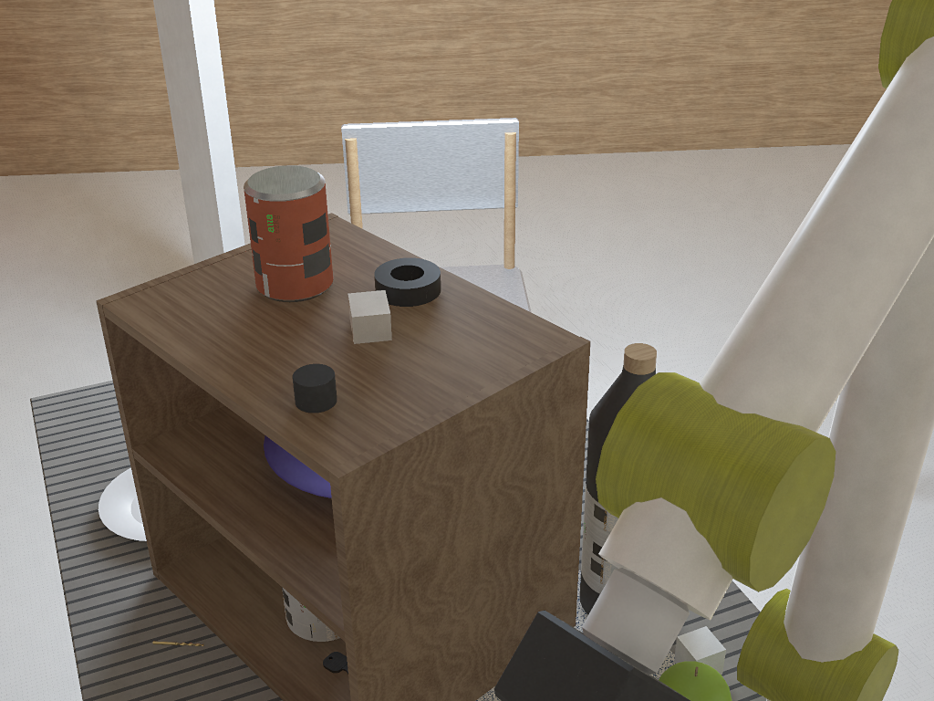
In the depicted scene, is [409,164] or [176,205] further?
[176,205]

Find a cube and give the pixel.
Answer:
[700, 649]

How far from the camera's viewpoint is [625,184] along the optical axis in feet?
14.681

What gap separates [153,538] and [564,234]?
9.939 feet

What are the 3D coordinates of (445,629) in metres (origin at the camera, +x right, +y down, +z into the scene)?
(-0.019, 0.249, 1.019)

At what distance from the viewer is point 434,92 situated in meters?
4.565

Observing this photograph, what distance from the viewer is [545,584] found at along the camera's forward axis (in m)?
1.112

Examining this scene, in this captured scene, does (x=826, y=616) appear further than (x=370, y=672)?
No

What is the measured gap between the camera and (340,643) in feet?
3.786

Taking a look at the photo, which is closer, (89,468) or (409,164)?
(89,468)

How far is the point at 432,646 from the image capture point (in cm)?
101.6

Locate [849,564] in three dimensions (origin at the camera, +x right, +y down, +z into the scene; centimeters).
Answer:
(29.1, 16.3, 86.6)

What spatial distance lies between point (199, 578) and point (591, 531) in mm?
431

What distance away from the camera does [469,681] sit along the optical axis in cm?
108.2

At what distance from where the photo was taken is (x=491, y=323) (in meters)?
1.033

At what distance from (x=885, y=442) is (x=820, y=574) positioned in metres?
0.129

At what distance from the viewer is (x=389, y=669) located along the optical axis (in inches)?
38.68

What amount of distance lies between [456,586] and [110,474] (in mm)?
599
